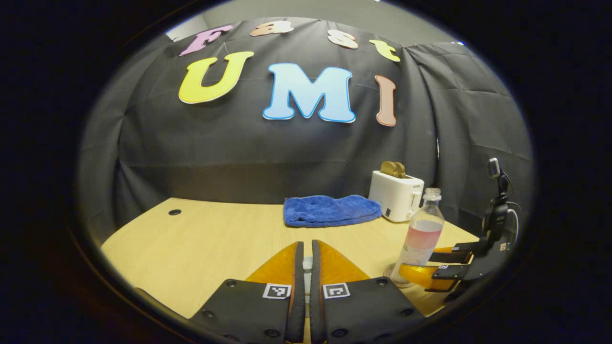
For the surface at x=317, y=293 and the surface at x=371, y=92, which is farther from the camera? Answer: surface at x=371, y=92
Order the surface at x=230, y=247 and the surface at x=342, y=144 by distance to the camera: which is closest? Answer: surface at x=230, y=247
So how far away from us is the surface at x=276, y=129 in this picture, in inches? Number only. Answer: 21.6
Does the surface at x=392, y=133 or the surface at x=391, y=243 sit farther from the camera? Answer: surface at x=392, y=133
